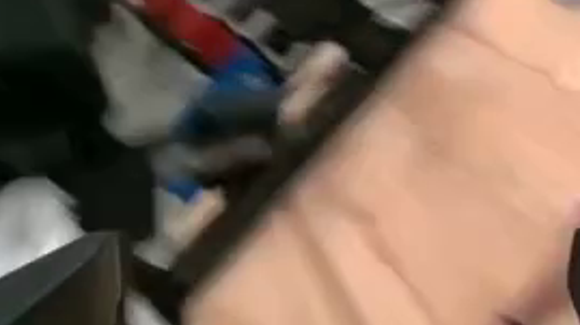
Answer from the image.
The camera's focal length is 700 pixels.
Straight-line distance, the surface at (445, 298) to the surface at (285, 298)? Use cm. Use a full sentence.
From the surface at (445, 298) to the surface at (285, 298) it is 19.6 centimeters.

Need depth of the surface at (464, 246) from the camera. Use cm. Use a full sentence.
Seen from the camera, the surface at (464, 246) lies at a depth of 51.8 centimeters.

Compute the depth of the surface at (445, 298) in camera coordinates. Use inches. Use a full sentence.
The estimated depth of the surface at (445, 298) from the camera is 19.8 inches.

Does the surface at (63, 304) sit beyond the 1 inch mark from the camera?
yep

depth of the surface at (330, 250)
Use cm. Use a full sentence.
The surface at (330, 250) is at a depth of 64.6 centimeters.

